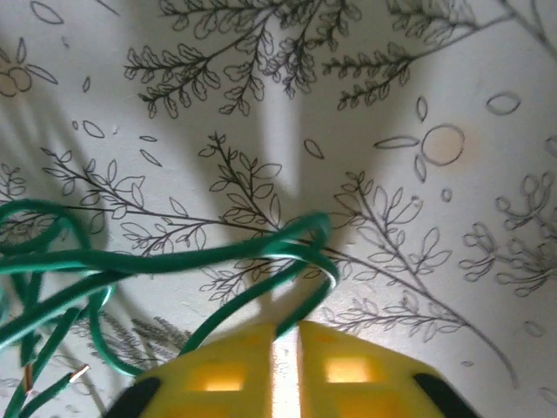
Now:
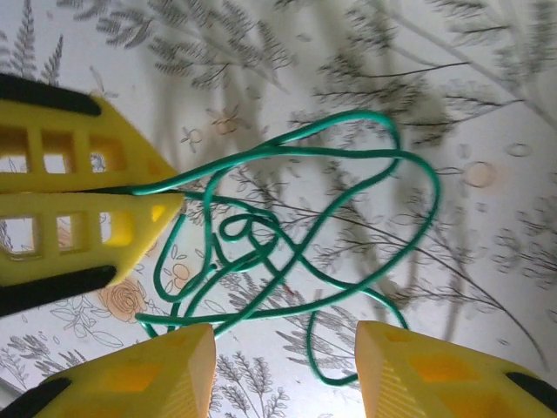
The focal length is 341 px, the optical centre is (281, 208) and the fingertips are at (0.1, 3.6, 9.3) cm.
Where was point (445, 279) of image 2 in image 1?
[394, 296]
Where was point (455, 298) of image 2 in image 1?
[408, 319]
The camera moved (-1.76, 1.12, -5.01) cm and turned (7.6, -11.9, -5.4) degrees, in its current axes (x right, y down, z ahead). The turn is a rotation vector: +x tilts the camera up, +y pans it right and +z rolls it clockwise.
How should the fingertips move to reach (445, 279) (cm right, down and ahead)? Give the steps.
Same point in image 1: (394, 296)
Lens distortion: small
Without the rotation = (394, 296) rotated by (-7.6, 11.9, 5.4) degrees = (475, 374)
Shift in y = 374 - 279 = 95 px
Pixels from centre = 374 - 208 = 166 px
Depth = (focal length × move down - pixels from centre × move ahead) / shift = (341 × 1.12 - 166 × (-5.01)) / 95 = (381.92 - (-831.66)) / 95 = 1213.58 / 95 = 12.8 cm
Right of the camera = (x - centre x) × depth / focal length = (445 - 281) × 12.8 / 341 = 6.2 cm
Down from the camera = (y - centre y) × depth / focal length = (279 - 208) × 12.8 / 341 = 2.7 cm
From the fingertips = (right, down, depth) - fingertips = (6.2, 2.7, 12.8) - (0.1, 3.6, 9.3) = (6.1, -0.9, 3.5) cm
Would closing now pinch that exact spot? no
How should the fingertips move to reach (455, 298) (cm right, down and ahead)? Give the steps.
Same point in image 1: (408, 319)
Lens distortion: small
Without the rotation = (408, 319) rotated by (-7.6, 11.9, 5.4) degrees = (492, 405)
Shift in y = 405 - 298 = 107 px
Pixels from centre = 405 - 208 = 197 px
Depth = (focal length × move down - pixels from centre × move ahead) / shift = (341 × 1.12 - 197 × (-5.01)) / 107 = (381.92 - (-986.97)) / 107 = 1368.89 / 107 = 12.8 cm
Right of the camera = (x - centre x) × depth / focal length = (455 - 281) × 12.8 / 341 = 6.5 cm
Down from the camera = (y - centre y) × depth / focal length = (298 - 208) × 12.8 / 341 = 3.4 cm
From the fingertips = (right, down, depth) - fingertips = (6.5, 3.4, 12.8) - (0.1, 3.6, 9.3) = (6.4, -0.2, 3.5) cm
Would closing now pinch that exact spot? no
